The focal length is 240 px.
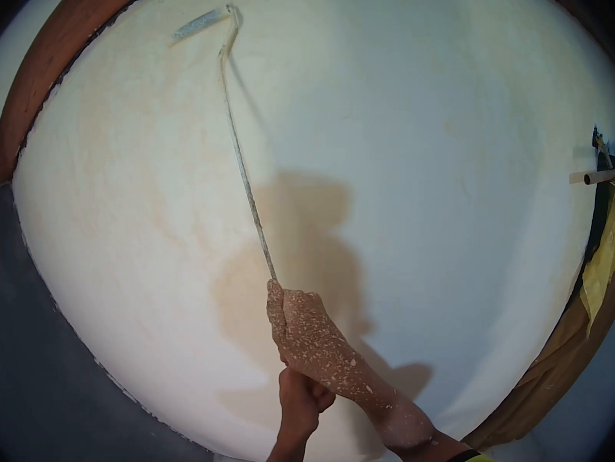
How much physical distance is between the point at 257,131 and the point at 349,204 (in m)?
0.167

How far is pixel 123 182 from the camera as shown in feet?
1.091

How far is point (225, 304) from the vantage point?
425 mm

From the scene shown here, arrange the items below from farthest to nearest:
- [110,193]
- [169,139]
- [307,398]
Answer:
[110,193] > [169,139] > [307,398]

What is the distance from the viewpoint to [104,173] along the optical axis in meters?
0.326

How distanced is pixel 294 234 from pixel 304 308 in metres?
0.145

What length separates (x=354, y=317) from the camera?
1.322ft

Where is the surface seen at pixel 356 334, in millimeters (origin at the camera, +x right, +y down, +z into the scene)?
(96, 197, 418)

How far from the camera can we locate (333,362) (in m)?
0.202

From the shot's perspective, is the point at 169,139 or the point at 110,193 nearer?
the point at 169,139

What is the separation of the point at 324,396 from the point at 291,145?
33.0 centimetres

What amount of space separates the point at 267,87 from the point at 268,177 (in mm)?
130

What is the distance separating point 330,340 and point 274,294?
7.6 centimetres

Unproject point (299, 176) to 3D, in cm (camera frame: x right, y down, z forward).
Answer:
(-1.0, -7.6, 32.5)

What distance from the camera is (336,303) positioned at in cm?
39.3

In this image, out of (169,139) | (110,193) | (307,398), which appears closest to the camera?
(307,398)

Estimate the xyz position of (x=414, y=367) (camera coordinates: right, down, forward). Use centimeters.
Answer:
(27.5, 33.8, 47.9)

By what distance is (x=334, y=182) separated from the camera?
0.328 m

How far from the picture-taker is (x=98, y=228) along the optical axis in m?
0.380

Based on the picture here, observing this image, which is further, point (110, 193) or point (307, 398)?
point (110, 193)

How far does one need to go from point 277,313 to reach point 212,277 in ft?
0.733

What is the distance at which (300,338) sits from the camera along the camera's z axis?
0.684 ft
